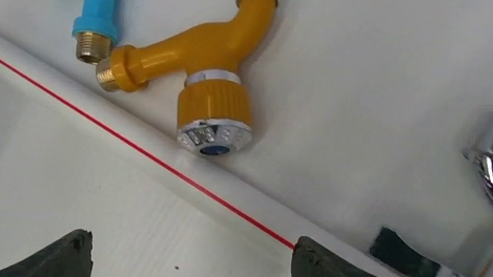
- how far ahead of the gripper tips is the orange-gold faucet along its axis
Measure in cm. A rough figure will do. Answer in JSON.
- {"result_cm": 11}
